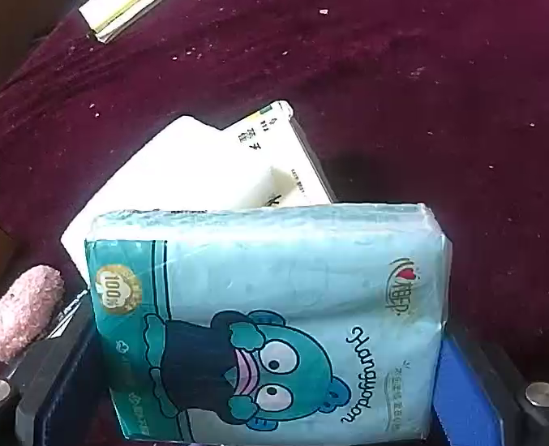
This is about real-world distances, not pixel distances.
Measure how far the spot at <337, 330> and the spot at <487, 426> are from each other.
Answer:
Roughly 3.6 cm.
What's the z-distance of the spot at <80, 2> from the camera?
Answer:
Roughly 148.1 cm.
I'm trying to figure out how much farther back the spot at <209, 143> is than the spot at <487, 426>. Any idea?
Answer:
Roughly 12.4 cm.
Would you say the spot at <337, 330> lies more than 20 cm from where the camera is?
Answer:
No.
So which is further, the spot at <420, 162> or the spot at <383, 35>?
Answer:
The spot at <383, 35>.
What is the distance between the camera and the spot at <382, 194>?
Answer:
Roughly 21.9 cm.
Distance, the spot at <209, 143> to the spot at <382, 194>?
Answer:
Roughly 8.0 cm.
